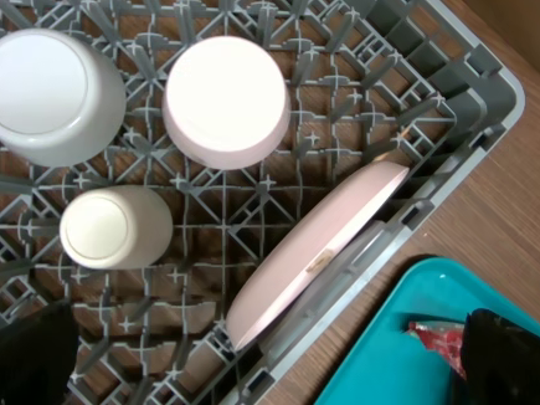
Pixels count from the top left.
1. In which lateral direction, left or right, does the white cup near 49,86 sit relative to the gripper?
Left.
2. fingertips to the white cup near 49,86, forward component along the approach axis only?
9.6 inches.
